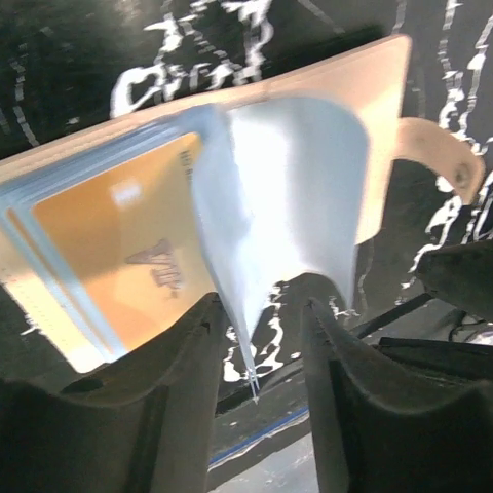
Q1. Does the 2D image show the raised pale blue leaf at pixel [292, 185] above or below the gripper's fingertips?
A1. above

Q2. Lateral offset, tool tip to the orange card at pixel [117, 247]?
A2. left by 4.8 centimetres

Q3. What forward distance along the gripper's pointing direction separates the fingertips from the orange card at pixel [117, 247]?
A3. approximately 1.4 centimetres

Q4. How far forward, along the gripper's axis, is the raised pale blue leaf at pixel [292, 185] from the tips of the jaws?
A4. approximately 4.8 centimetres

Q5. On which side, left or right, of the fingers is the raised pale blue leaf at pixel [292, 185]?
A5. right

